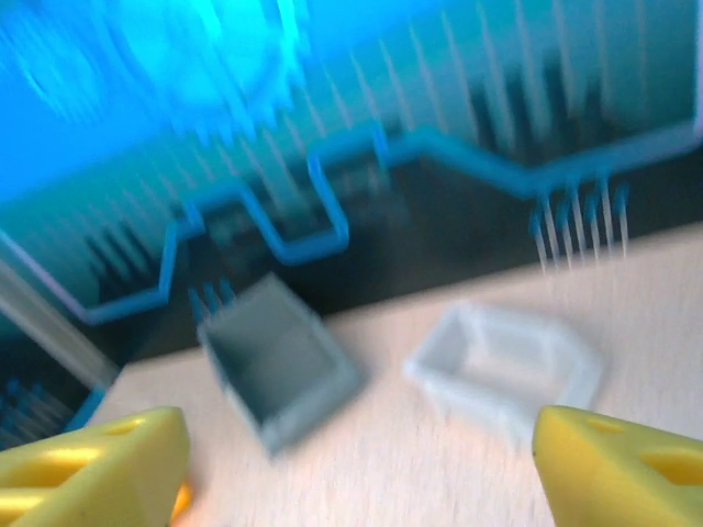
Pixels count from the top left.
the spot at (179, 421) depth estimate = 9 cm
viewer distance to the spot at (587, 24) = 46 cm
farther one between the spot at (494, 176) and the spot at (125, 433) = the spot at (494, 176)
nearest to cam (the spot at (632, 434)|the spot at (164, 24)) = the spot at (632, 434)
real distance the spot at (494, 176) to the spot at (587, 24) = 19 cm
